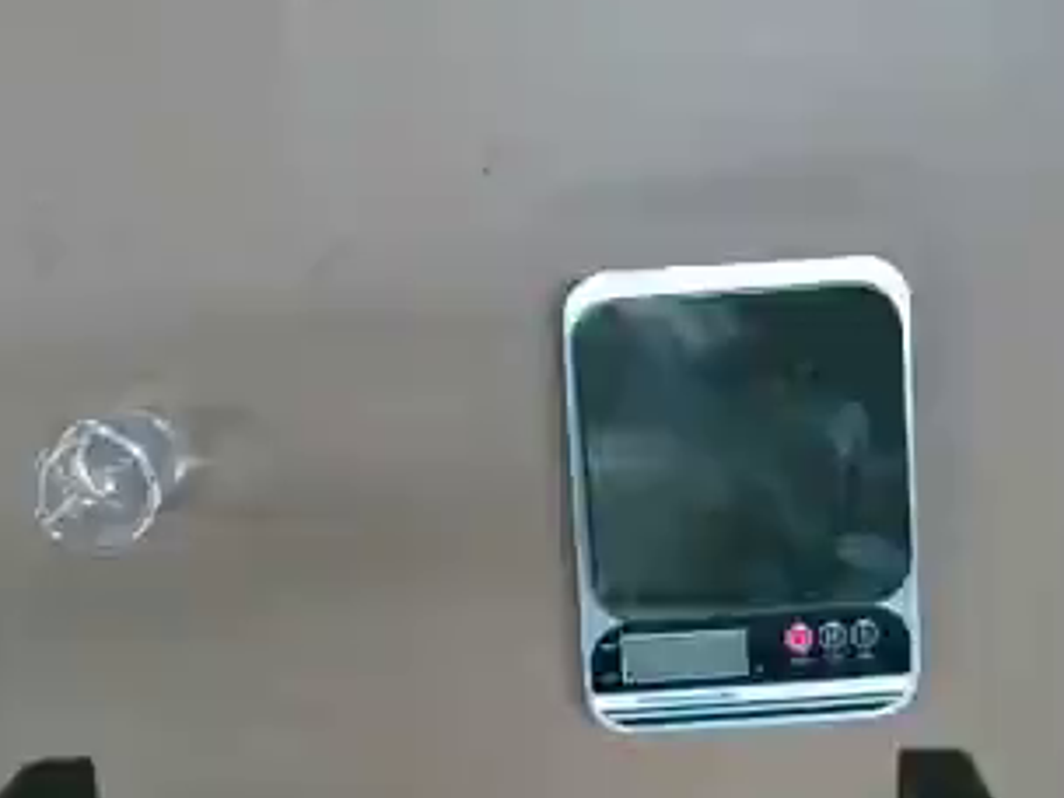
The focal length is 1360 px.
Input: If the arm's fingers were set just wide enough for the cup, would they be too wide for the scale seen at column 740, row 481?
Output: No.
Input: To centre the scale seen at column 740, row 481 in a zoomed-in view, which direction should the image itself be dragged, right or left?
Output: Left.
